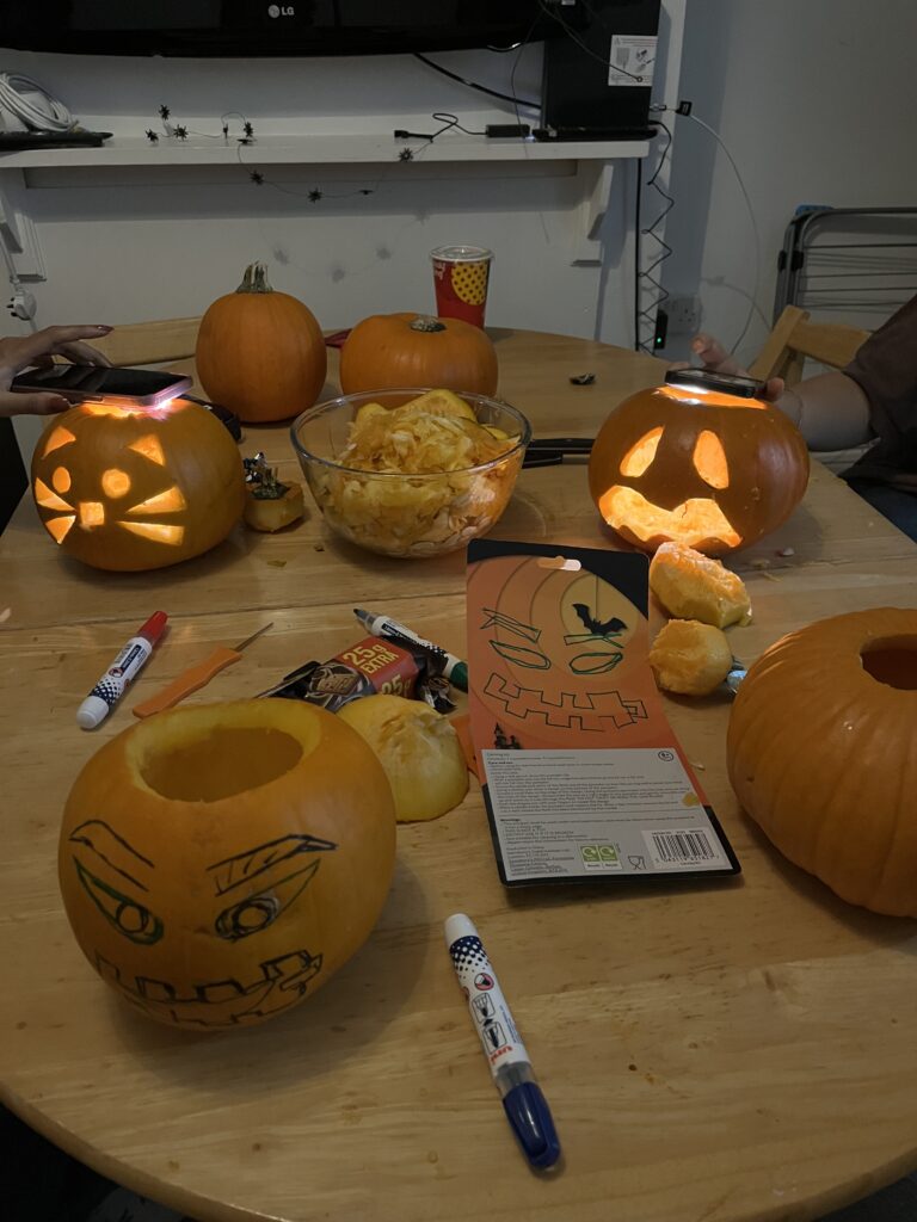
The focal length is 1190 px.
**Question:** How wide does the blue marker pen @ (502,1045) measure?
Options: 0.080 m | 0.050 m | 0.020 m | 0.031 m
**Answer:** 0.020 m

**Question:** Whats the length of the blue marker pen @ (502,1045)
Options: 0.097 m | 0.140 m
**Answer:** 0.140 m

